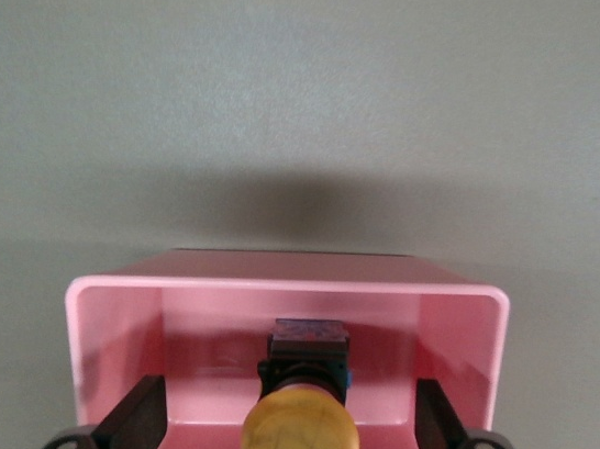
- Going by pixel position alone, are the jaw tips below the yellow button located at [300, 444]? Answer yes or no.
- no
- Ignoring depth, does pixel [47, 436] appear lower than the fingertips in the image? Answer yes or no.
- yes
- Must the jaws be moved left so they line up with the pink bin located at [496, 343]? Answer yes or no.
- no
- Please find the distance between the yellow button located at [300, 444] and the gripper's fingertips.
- approximately 3 centimetres
